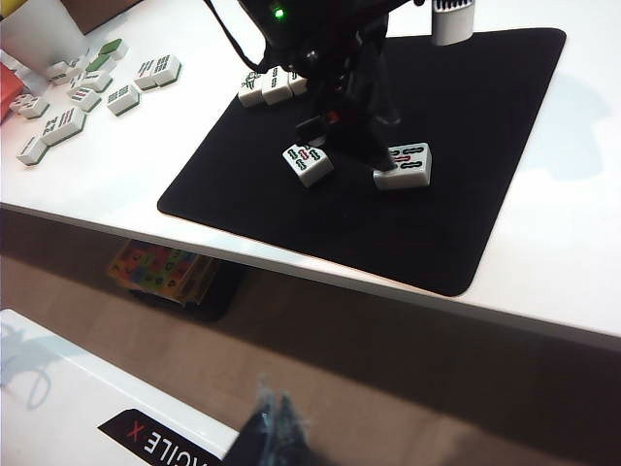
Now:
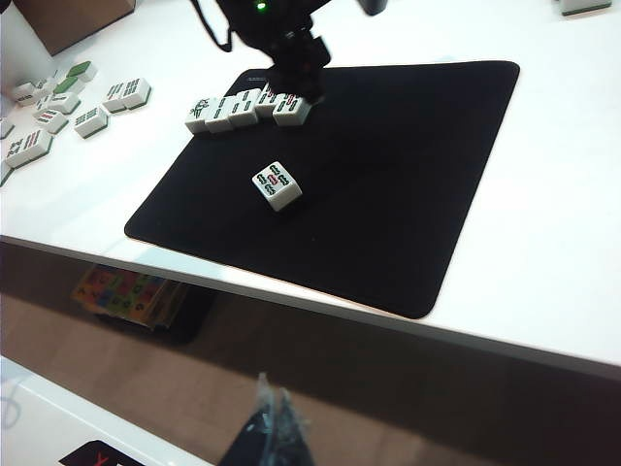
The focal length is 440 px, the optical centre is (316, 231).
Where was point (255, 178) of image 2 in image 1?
[286, 153]
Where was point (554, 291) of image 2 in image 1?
[600, 270]
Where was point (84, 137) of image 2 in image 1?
[117, 114]
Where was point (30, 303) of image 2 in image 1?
[68, 278]
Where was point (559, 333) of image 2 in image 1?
[605, 313]
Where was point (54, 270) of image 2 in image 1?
[90, 247]
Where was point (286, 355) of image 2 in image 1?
[314, 333]
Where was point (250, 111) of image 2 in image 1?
[282, 86]
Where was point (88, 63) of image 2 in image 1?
[120, 41]
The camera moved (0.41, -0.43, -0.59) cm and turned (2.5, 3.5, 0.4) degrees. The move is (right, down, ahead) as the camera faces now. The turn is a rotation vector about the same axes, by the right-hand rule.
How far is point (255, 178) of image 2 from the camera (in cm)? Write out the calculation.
Match in image 1: (286, 153)
Lens distortion: small
Without the rotation = (286, 153) rotated by (-2.5, -3.5, -0.4) degrees = (259, 173)
Disparity in y = 173 - 178 = -5 px, too small to triangulate
Estimated depth ≈ 43.6 cm
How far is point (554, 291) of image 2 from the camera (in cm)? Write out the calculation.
Match in image 1: (600, 270)
Lens distortion: small
Without the rotation = (600, 270) rotated by (-2.5, -3.5, -0.4) degrees = (565, 286)
Disparity in x = 565 - 554 = 11 px
Pixels from centre = 565 - 316 = 249 px
Depth = (focal length * move right - pixels from centre * move ahead) / disparity = (440 * 0.41 - 249 * (-0.59)) / 11 = (180.4 - (-146.91)) / 11 = 327.31 / 11 = 29.8 cm
